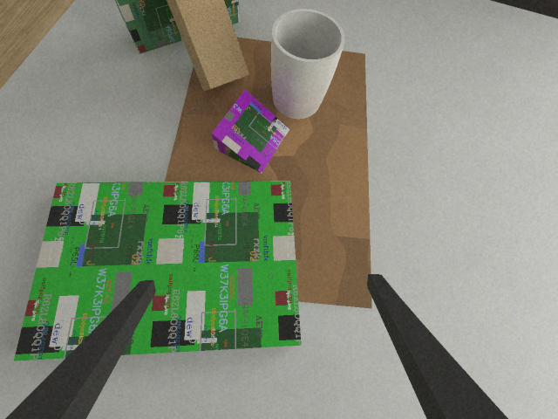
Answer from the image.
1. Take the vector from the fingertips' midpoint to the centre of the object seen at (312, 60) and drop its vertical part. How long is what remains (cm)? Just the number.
24
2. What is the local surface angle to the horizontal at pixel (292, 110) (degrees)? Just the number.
83
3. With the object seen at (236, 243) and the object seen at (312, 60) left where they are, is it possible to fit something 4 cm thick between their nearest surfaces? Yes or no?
Yes.
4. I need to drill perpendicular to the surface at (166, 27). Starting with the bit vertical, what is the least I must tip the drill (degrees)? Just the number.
90
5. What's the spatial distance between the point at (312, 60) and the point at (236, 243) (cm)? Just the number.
18
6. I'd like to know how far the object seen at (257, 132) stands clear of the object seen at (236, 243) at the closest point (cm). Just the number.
2
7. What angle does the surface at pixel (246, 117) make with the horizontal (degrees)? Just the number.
26
